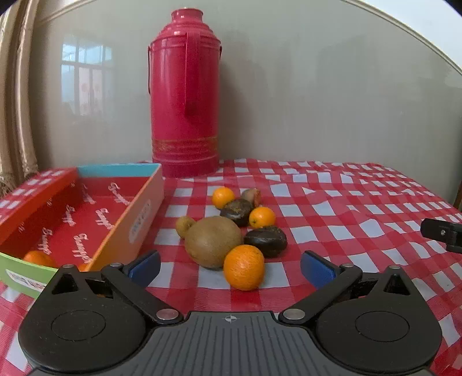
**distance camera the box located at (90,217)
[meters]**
Close to 0.273 meters.

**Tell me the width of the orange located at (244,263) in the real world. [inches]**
1.4 inches

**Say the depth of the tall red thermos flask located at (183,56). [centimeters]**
Looks like 31.9 centimeters.

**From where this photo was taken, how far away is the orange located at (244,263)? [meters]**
Maybe 0.173 meters.

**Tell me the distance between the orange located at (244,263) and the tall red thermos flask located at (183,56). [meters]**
Straight line: 0.354 meters.

